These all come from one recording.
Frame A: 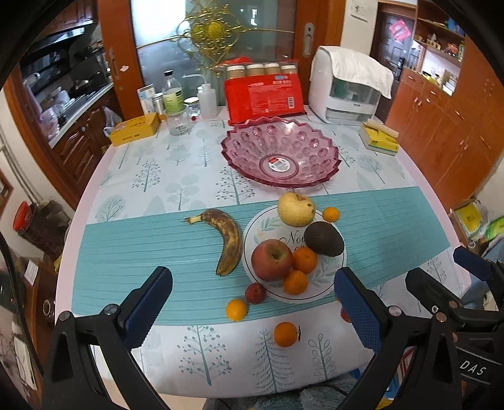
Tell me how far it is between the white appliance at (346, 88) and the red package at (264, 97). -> 11.4in
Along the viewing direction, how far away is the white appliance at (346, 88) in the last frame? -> 19.8in
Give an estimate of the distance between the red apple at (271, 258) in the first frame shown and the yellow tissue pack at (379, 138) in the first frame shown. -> 22.2in
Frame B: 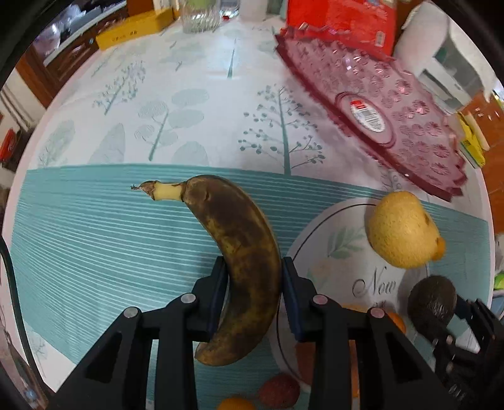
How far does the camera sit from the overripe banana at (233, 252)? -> 3.7in
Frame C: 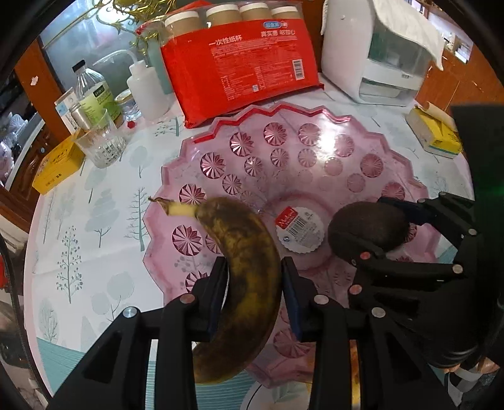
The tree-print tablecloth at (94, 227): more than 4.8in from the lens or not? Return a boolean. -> true
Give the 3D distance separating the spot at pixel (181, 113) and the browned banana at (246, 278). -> 13.7in
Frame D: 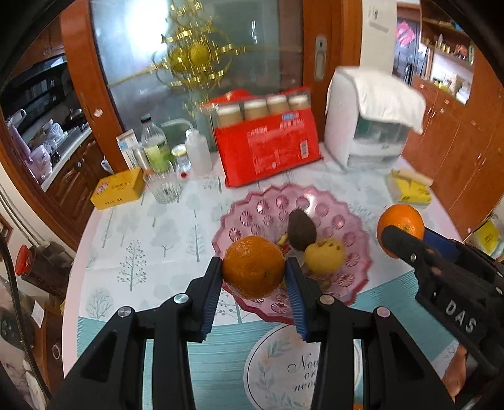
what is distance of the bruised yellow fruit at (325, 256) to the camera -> 11.4in
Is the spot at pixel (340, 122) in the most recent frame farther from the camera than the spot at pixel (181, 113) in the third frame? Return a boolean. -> true
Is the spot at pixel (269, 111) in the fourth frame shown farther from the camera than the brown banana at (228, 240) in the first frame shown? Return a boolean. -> true
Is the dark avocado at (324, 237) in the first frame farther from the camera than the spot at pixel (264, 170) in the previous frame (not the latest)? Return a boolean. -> true
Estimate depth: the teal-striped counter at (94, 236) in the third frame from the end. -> 5.2in
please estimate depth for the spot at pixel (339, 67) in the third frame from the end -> 7.7in
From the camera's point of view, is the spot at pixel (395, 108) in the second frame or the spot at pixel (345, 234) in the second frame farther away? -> the spot at pixel (395, 108) in the second frame
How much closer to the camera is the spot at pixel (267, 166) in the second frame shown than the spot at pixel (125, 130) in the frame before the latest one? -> 6.3in
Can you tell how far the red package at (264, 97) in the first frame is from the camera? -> 21.4in
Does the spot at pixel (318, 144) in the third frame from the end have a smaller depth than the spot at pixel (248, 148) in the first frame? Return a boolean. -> true
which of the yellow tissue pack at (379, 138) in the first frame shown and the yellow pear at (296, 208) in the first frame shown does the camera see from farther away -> the yellow tissue pack
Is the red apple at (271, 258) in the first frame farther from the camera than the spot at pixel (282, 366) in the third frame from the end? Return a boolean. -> true
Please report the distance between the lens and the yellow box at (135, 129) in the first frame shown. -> 21.2in
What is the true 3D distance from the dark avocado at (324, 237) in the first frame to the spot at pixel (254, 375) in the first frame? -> 10.1in
